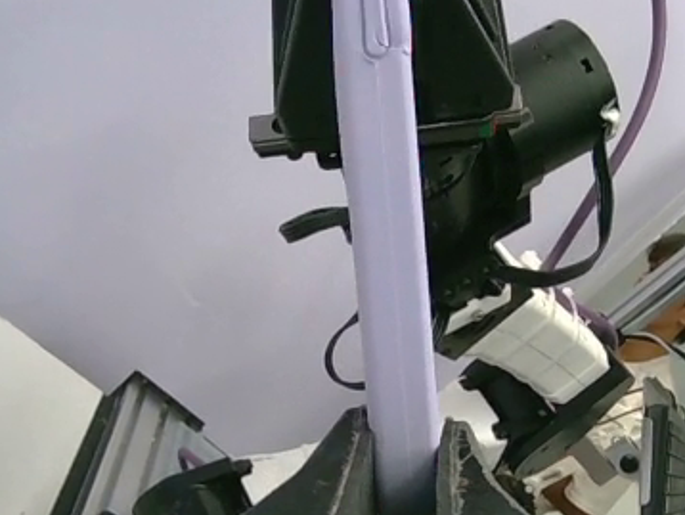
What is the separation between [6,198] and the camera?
0.721 metres

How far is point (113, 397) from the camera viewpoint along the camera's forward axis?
752 mm

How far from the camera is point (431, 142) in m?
0.223

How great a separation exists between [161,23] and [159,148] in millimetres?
106

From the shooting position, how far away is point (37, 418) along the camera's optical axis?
63.9 centimetres

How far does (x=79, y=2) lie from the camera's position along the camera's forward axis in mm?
677

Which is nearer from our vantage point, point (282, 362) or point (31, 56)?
point (31, 56)

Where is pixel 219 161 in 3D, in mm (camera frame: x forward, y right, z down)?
(734, -112, -87)

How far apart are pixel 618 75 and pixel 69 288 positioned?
58.8 centimetres

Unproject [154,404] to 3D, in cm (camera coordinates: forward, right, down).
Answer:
(78.9, -19.2, 15.2)

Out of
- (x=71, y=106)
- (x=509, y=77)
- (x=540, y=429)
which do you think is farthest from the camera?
(x=71, y=106)

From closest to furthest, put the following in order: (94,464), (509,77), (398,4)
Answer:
(398,4) → (509,77) → (94,464)

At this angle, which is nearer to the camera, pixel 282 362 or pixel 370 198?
pixel 370 198

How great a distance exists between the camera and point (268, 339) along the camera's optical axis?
801 millimetres

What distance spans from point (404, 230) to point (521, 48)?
0.705 ft

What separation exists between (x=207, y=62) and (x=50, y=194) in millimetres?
186

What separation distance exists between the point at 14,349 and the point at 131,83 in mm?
252

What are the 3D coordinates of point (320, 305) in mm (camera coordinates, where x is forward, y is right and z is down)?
(799, -22, 51)

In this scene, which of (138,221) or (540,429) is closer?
(540,429)

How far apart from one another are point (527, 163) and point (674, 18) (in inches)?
22.09

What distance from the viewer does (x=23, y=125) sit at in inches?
27.67

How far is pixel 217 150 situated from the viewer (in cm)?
73.0

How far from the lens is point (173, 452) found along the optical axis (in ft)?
2.467
